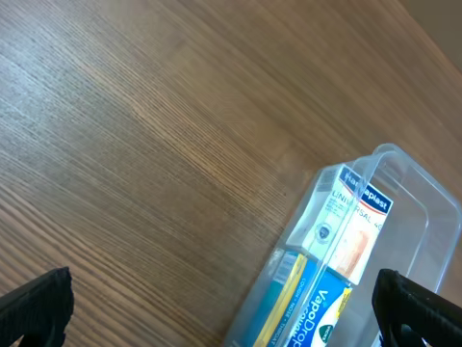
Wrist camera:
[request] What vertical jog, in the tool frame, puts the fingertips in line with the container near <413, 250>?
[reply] Go 163 millimetres down.
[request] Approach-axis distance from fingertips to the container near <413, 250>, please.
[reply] The container near <413, 250>: 212 millimetres.
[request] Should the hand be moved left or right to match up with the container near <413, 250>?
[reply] That's right.
